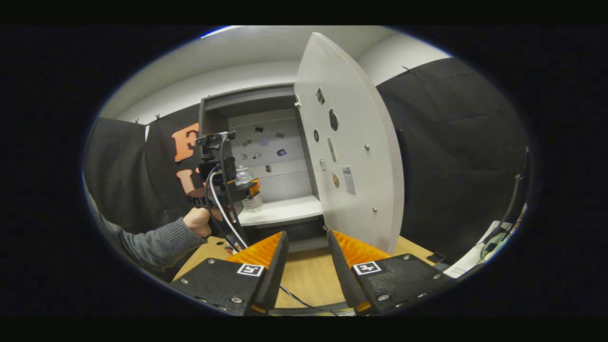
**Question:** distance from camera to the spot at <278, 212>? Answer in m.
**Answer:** Around 0.644 metres.

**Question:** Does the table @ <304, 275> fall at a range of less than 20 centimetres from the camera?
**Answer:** No

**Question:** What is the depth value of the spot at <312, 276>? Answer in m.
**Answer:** About 0.498 metres.

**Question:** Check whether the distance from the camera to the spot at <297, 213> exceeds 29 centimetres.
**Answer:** Yes

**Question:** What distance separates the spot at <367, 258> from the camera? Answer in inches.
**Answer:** The depth is 3.4 inches.

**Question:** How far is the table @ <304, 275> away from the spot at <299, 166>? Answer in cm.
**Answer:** 69.5 centimetres or so.

